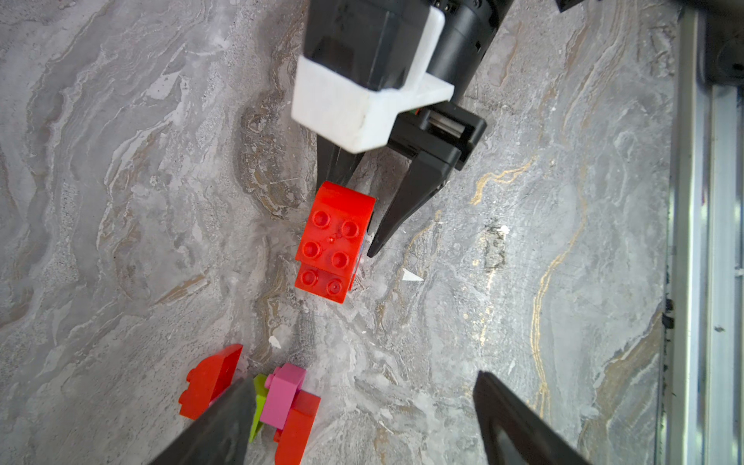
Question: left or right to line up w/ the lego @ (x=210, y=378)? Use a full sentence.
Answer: Relative to my fingers, the lego @ (x=210, y=378) is on my left.

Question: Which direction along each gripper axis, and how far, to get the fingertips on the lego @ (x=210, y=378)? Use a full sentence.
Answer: You'd move 117 millimeters to the left, 90 millimeters down and 69 millimeters forward.

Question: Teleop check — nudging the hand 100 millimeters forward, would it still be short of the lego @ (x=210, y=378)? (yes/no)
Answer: No.

